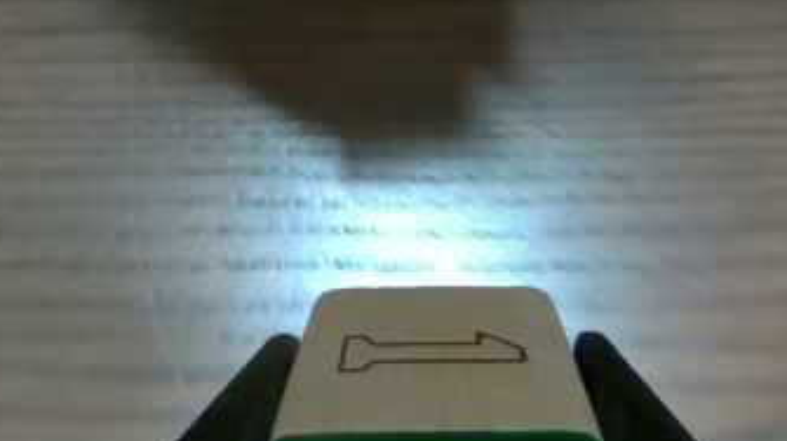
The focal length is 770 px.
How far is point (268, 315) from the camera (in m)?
0.136
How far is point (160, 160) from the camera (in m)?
0.123
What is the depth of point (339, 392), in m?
0.074
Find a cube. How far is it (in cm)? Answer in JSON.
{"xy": [433, 437], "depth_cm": 6.7}
